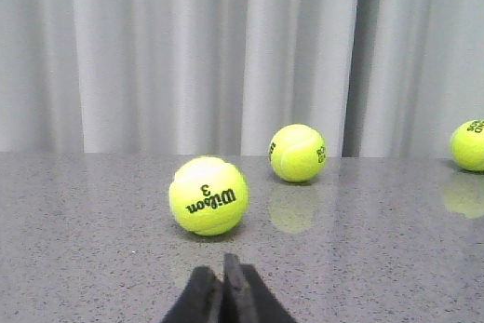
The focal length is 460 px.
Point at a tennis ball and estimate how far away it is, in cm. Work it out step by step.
Pixel: (208, 196)
Edges: (168, 196), (248, 196)
Apparent size = 248 - 168 = 80 px
Actual size ~ 6.6 cm
Distance from the camera = focal length * actual size / apparent size = 460 * 6.6 / 80 = 38.0 cm
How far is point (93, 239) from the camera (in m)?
0.39
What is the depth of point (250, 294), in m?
0.10
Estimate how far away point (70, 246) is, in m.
0.38
